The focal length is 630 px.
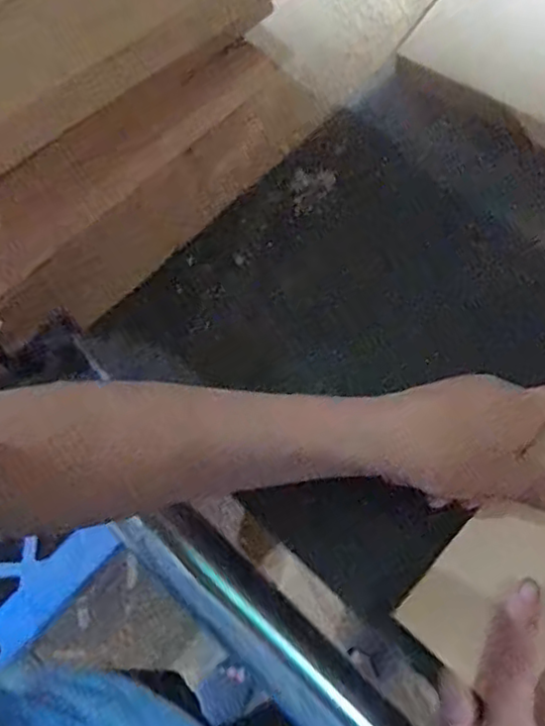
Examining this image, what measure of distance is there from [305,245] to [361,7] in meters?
0.23

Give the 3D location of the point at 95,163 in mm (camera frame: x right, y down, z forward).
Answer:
(-113, -132, 437)

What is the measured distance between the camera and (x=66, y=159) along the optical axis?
16.79 inches

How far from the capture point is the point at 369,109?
1.474 ft

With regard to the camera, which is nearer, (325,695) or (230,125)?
(325,695)

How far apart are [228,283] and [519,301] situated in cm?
19.0

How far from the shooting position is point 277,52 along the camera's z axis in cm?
48.8

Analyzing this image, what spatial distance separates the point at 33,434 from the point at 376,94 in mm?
330

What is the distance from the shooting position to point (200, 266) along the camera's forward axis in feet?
1.39

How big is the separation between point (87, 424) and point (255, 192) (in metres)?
0.22

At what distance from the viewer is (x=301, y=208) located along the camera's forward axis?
0.43 meters

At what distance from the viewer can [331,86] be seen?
0.48 m

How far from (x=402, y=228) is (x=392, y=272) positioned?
0.109 feet

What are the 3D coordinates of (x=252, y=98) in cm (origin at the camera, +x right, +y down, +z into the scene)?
(-1.3, -19.8, 47.4)

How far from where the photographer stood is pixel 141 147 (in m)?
0.44

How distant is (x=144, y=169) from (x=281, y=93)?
121 mm

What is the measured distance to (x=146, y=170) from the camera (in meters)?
0.45

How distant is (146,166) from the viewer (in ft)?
1.49

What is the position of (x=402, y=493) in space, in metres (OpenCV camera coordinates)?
(0.073, 0.071, 0.341)
